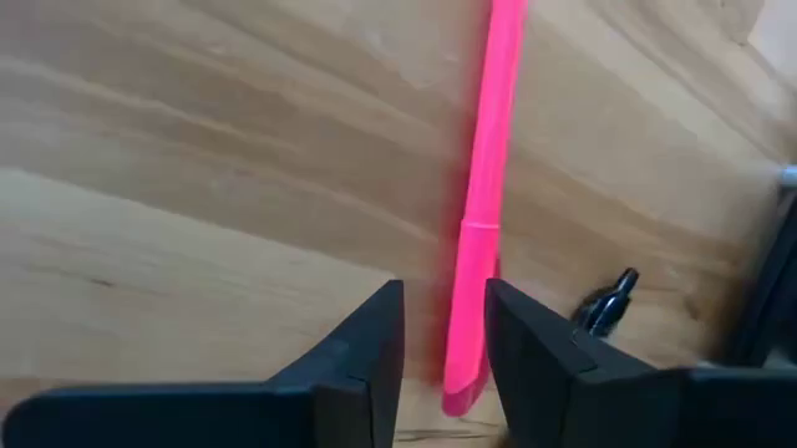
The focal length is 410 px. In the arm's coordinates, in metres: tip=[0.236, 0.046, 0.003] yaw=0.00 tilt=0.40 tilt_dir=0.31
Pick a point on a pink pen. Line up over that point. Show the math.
Pink pen: at (483, 187)
Spot straight below the gripper: (411, 266)
Error right in the image ≈ 0.021 m
Error up in the image ≈ 0.025 m
Image right, in the arm's axes = (cos(yaw), sin(yaw)) = (cos(0.00), sin(0.00)) = (1.000, 0.000)
Image up, in the arm's axes = (-sin(yaw), cos(yaw)) = (0.000, 1.000)
Move = error right * image right + error up * image up = 0.021 * (1.000, 0.000) + 0.025 * (0.000, 1.000) = (0.021, 0.025) m
Target = tip + move = (0.236, 0.046) + (0.021, 0.025) = (0.257, 0.071) m
Length of the move = sqrt(0.021^2 + 0.025^2) = 0.033 m
Lined up to begin with (within 0.02 m)? 0.033 >= 0.02, so no
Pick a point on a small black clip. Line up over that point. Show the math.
Small black clip: at (608, 303)
Spot straight below the gripper: (411, 266)
Error right in the image ≈ 0.086 m
Error up in the image ≈ -0.027 m
Image right, in the arm's axes = (cos(yaw), sin(yaw)) = (cos(0.00), sin(0.00)) = (1.000, 0.000)
Image up, in the arm's axes = (-sin(yaw), cos(yaw)) = (0.000, 1.000)
Move = error right * image right + error up * image up = 0.086 * (1.000, 0.000) + (-0.027) * (0.000, 1.000) = (0.086, -0.027) m
Target = tip + move = (0.236, 0.046) + (0.086, -0.027) = (0.322, 0.019) m
Length of the move = sqrt(0.086^2 + (-0.027)^2) = 0.090 m
Lined up to begin with (within 0.02 m)? 0.090 >= 0.02, so no
